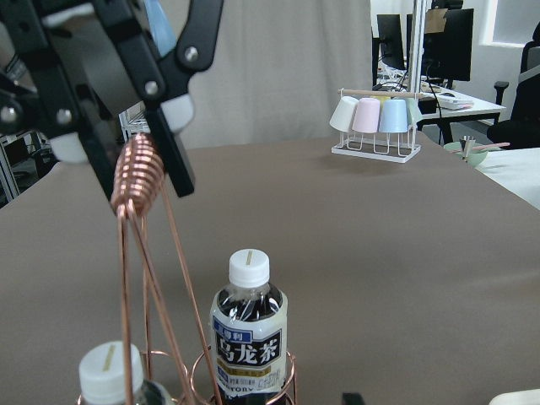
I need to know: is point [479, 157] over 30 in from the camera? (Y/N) Y
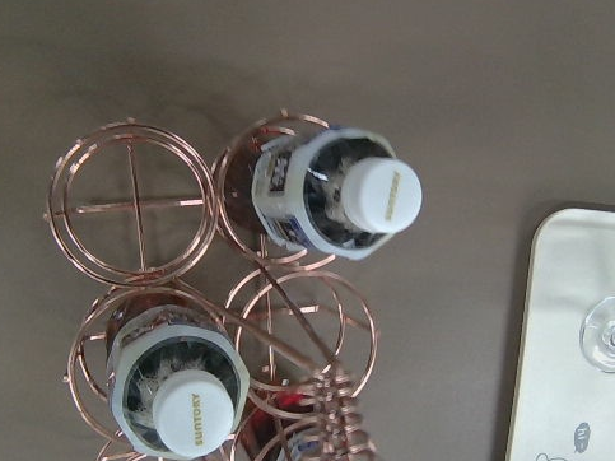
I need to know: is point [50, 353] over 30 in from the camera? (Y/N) N
